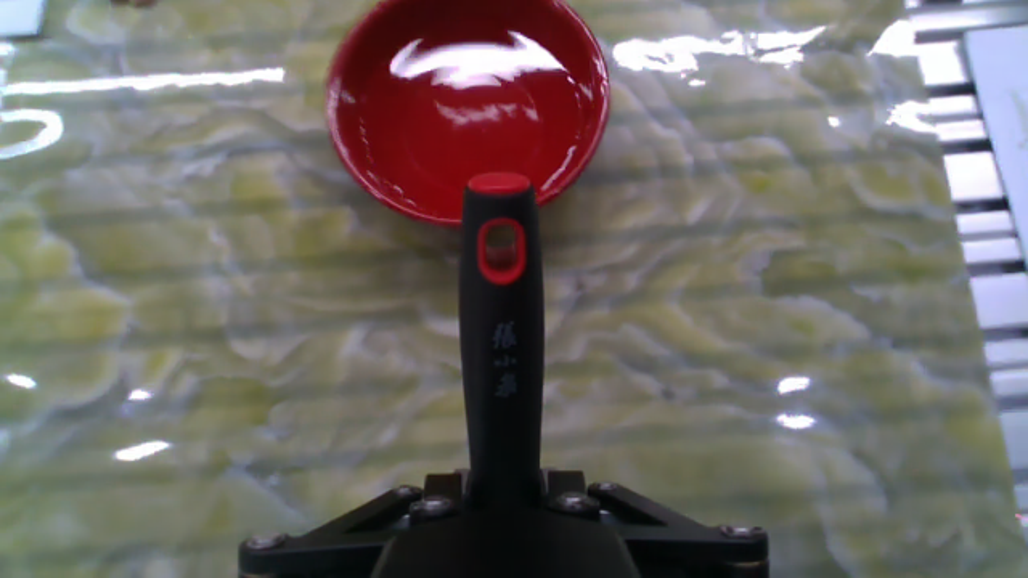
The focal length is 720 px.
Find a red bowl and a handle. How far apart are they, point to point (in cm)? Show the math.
Red bowl: at (469, 85), depth ≈ 46.2 cm
Handle: at (501, 256), depth ≈ 14.0 cm
Offset in the image plane ≈ 12.3 cm
Depth offset = 46.2 - 14.0 = 32.2 cm
Straight-line distance = sqrt(offset in the image plane^2 + depth offset^2) = sqrt(12.3^2 + 32.2^2) = 34.5 cm
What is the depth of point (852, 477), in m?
0.412
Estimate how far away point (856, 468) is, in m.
0.413
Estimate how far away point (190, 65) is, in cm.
48.0
